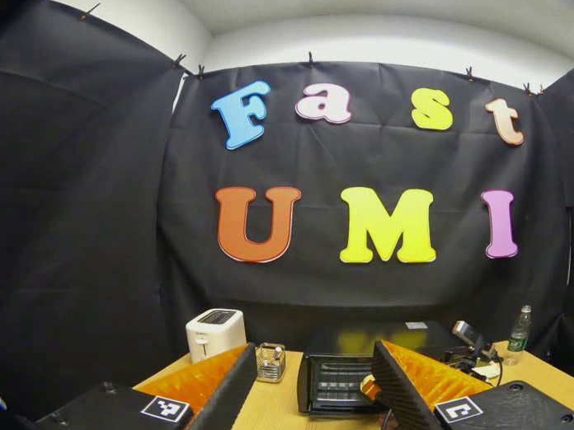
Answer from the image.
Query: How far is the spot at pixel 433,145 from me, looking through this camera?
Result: 34.5 inches
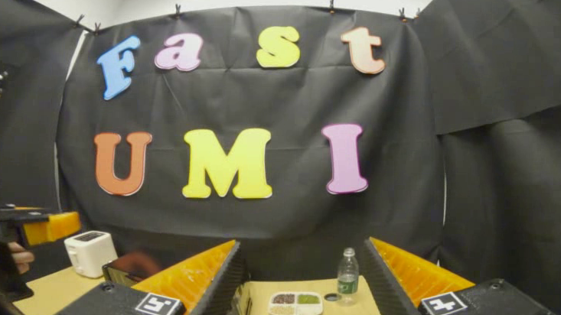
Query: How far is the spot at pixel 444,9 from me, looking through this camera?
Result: 28.5 inches
